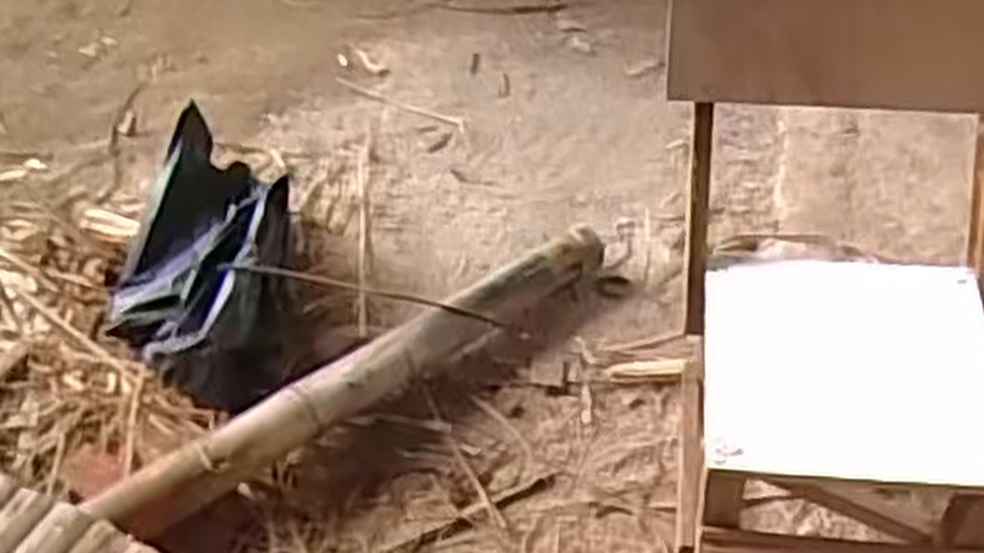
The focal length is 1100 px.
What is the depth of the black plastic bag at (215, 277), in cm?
135.6
